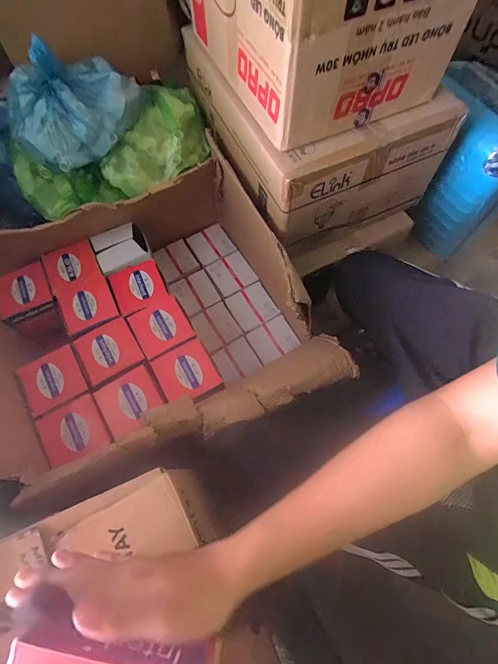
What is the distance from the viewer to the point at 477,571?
0.406m

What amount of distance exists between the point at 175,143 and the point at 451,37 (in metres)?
0.551

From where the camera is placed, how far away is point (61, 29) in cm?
90.0

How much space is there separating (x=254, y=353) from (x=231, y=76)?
610 millimetres

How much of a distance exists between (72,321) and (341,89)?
69.7cm

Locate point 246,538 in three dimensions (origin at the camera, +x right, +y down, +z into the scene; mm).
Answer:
(-2, 173, 289)

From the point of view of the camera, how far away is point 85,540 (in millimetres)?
388

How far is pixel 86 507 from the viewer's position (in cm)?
39.9

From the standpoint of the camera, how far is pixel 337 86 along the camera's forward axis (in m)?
0.536

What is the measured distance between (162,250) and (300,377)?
63.0 centimetres

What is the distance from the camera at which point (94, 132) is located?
73.0 centimetres

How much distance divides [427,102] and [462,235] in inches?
16.97

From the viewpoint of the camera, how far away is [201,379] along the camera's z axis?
2.430 feet

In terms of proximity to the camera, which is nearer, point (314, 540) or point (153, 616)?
point (153, 616)

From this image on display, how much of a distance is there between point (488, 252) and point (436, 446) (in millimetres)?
1389

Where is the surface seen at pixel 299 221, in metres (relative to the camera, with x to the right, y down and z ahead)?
(0.101, -0.220, 0.688)

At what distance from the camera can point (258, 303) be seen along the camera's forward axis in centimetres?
100.6

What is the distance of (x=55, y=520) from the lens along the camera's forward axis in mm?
390

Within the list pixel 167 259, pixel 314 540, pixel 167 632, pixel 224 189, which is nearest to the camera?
pixel 167 632

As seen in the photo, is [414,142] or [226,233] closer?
[414,142]

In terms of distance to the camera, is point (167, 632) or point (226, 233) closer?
point (167, 632)

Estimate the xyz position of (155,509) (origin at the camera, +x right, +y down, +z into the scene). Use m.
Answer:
(-0.108, 0.204, 0.398)

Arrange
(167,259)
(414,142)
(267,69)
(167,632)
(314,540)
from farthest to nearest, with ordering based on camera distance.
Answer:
1. (167,259)
2. (414,142)
3. (267,69)
4. (314,540)
5. (167,632)
